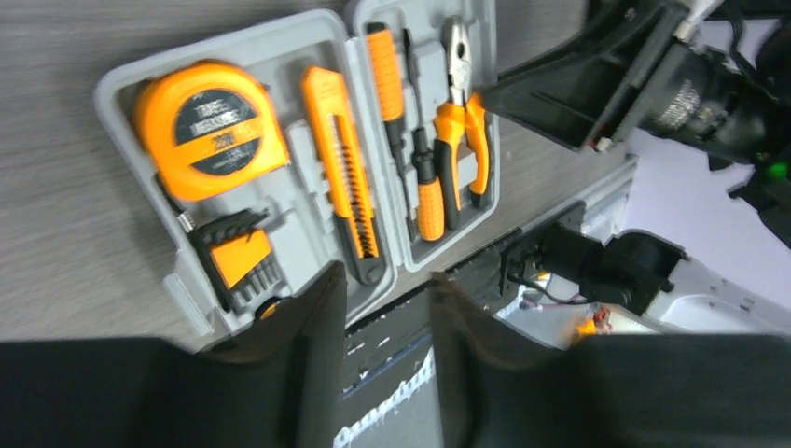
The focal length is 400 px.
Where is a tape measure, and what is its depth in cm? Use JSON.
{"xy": [210, 133], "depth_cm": 18.1}
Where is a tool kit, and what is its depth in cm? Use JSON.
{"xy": [303, 130], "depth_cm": 22.1}
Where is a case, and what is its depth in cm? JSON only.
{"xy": [306, 39], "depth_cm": 20.4}
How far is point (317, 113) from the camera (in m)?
0.22
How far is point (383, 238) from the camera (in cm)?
29.1
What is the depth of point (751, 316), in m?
0.38
